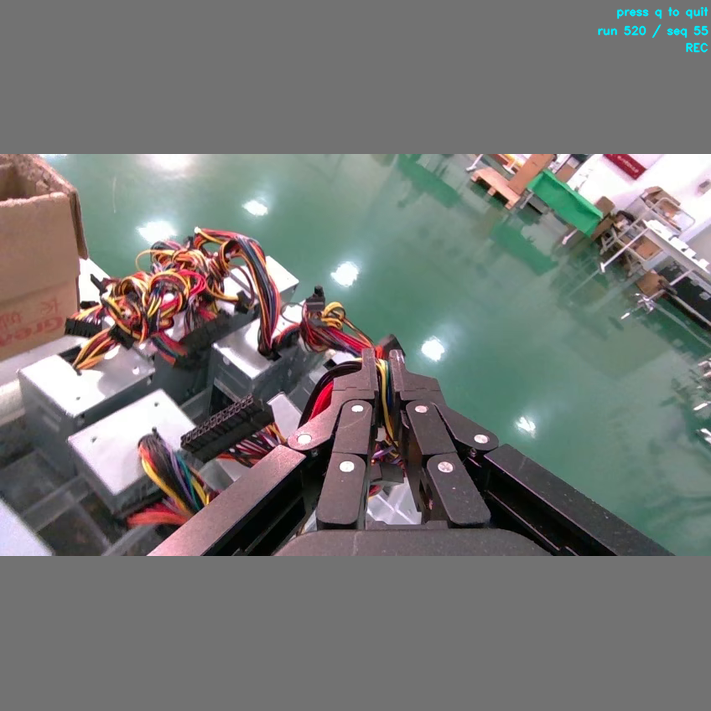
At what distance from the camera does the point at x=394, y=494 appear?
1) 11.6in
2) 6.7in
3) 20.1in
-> 3)
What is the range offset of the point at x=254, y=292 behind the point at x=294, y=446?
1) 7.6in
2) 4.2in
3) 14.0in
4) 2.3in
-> 3)
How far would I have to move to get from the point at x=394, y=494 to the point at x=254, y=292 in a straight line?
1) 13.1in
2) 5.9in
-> 1)
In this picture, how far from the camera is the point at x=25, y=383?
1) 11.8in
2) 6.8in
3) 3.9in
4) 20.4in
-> 1)
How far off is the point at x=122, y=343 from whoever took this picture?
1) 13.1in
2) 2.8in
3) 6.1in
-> 1)
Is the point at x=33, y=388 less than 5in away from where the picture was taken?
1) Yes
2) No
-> 2)
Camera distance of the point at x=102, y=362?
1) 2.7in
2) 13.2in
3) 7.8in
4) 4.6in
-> 2)
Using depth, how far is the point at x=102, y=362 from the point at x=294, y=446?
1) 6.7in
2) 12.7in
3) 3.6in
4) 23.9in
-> 2)
